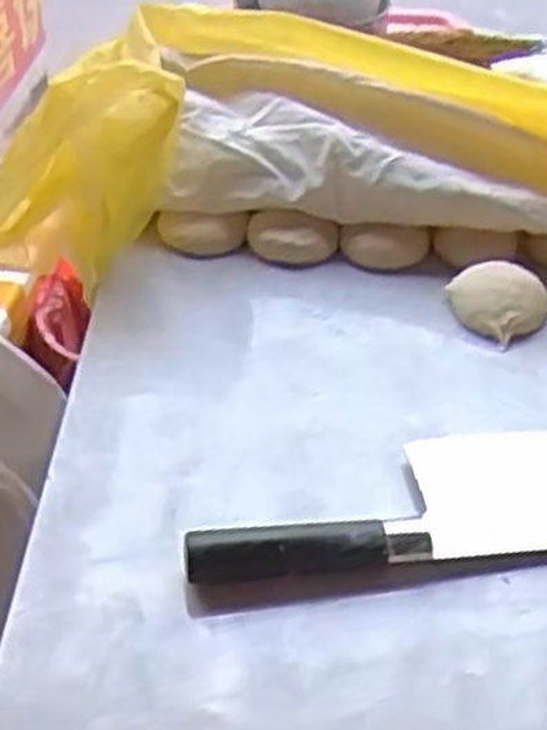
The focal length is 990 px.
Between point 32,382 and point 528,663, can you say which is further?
point 32,382

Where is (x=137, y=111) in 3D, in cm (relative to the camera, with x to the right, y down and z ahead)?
(-8.5, -15.8, 61.2)

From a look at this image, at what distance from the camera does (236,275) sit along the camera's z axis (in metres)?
0.669

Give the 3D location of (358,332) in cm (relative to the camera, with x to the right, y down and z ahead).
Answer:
(5.4, -2.1, 62.7)

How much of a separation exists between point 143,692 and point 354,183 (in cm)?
36.0

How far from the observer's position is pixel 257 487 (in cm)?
52.0

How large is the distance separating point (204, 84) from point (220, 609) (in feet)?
1.309

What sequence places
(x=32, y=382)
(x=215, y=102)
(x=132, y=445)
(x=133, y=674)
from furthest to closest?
(x=32, y=382), (x=215, y=102), (x=132, y=445), (x=133, y=674)

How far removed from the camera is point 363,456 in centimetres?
54.2

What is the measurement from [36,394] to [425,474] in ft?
1.284

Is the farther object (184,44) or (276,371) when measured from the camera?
(184,44)

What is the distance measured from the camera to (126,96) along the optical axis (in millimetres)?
598

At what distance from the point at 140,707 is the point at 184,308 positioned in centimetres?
28.2

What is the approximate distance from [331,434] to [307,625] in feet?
0.398

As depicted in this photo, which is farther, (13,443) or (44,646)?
(13,443)

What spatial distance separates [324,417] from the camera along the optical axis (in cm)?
56.3

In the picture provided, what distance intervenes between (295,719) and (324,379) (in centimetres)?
21.5

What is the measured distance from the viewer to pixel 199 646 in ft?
1.498

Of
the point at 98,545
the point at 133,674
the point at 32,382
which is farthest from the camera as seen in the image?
the point at 32,382

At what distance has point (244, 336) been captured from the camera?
61.7 cm

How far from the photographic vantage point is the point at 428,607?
468 mm

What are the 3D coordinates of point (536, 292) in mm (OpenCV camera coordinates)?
(170, -47, 631)

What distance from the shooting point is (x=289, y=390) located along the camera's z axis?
576 mm
